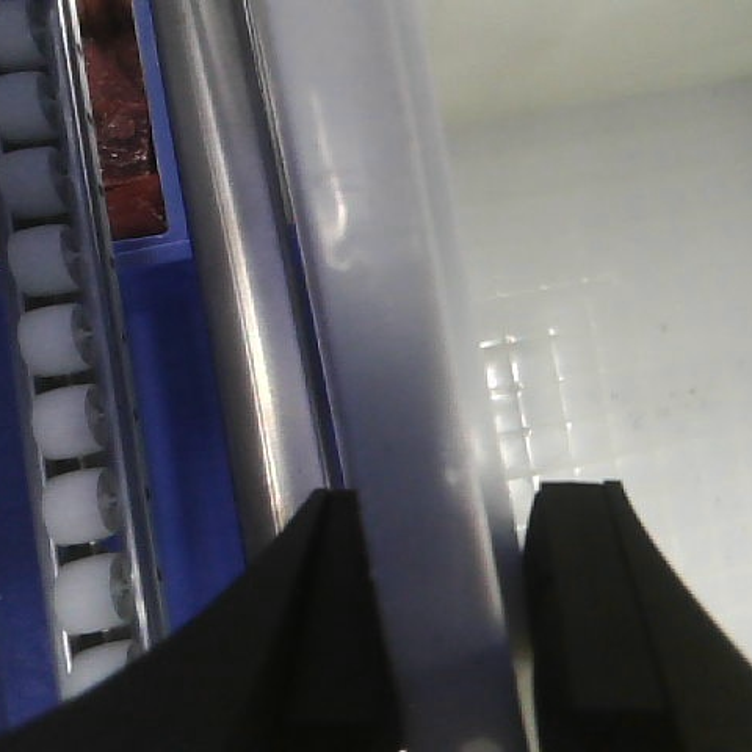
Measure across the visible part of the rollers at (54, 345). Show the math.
Actual span ≈ 3.7 cm
Edge pixels: (19, 350), (106, 339)
Span in pixels = √((106 - 19)² + (350 - 339)²) = 88 px
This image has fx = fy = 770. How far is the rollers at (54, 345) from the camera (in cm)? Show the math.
Distance = focal length × actual span / span in pixels = 770 × 3.7 / 88 = 32.4 cm
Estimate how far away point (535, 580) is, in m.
0.096
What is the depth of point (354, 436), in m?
0.084
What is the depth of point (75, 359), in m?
0.310
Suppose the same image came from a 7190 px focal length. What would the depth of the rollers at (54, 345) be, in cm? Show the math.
Distance = focal length × actual span / span in pixels = 7190 × 3.7 / 88 = 302.3 cm
